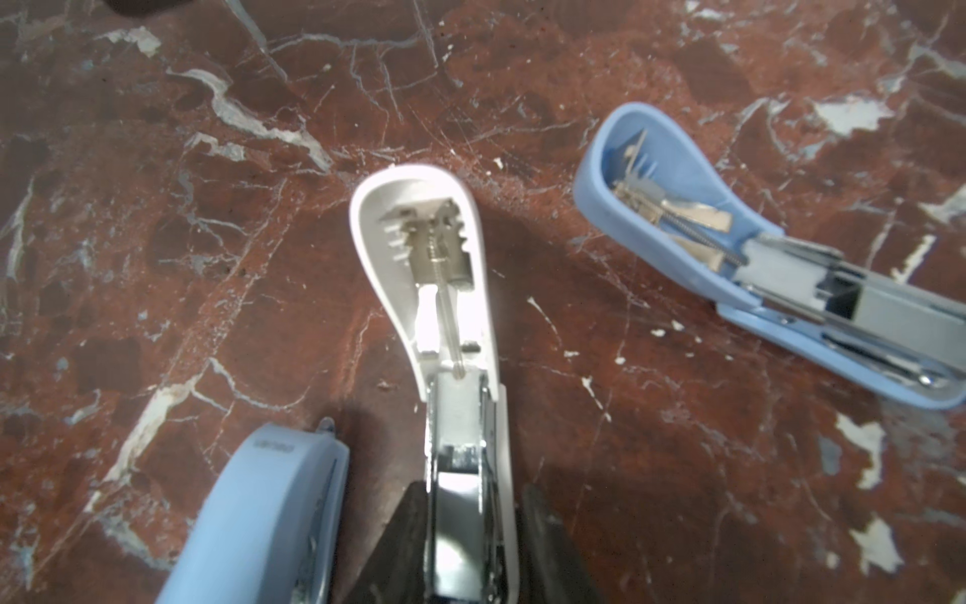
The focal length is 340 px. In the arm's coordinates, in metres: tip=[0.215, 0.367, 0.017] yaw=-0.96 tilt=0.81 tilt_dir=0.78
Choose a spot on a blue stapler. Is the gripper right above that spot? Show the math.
Blue stapler: pixel (800, 294)
Where the gripper would land: (466, 498)
Error right in the image: about 0.090 m
Error up in the image: about 0.047 m
Image right, in the arm's axes = (cos(yaw), sin(yaw)) = (cos(-0.96), sin(-0.96)) = (0.574, -0.819)
Image up, in the arm's axes = (-sin(yaw), cos(yaw)) = (0.819, 0.574)
Move = error right * image right + error up * image up = 0.090 * (0.574, -0.819) + 0.047 * (0.819, 0.574) = (0.090, -0.047) m
Target = tip + move = (0.215, 0.367) + (0.090, -0.047) = (0.305, 0.320) m
Length of the move = sqrt(0.090^2 + (-0.047)^2) = 0.102 m
Lined up (within 0.02 m)? 0.102 >= 0.02, so no
